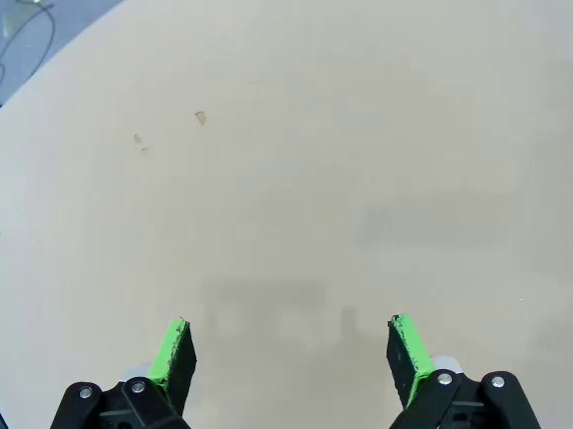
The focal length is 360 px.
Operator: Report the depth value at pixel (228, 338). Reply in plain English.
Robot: Seen from the camera, pixel (228, 338) lies at a depth of 0.253 meters.
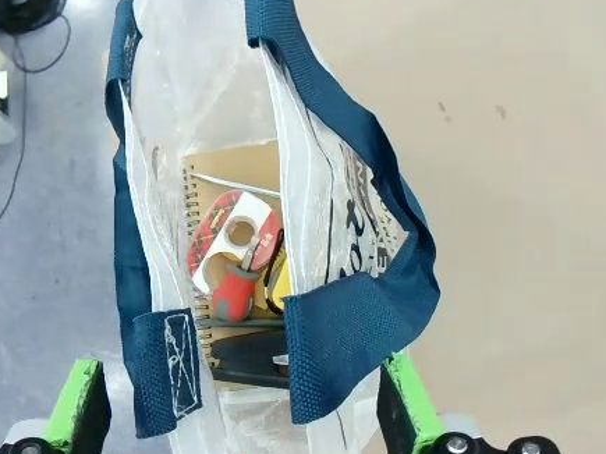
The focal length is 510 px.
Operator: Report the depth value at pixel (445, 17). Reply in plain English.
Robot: Seen from the camera, pixel (445, 17) lies at a depth of 0.480 meters.
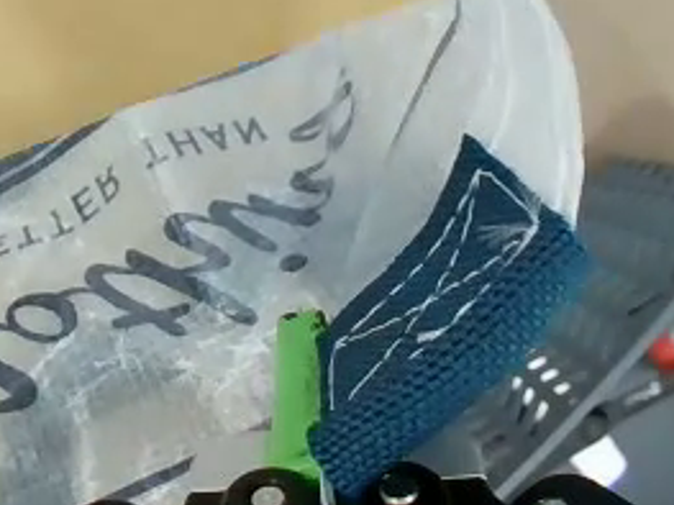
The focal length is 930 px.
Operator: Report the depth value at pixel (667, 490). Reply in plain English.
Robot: Seen from the camera, pixel (667, 490) lies at a depth of 0.466 meters.
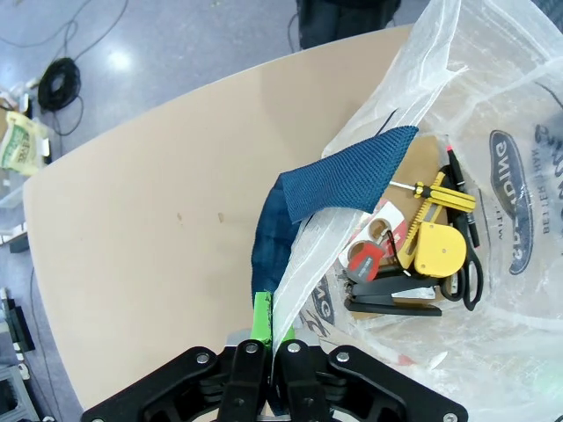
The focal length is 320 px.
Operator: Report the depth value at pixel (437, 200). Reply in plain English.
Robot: Seen from the camera, pixel (437, 200) lies at a depth of 0.316 meters.
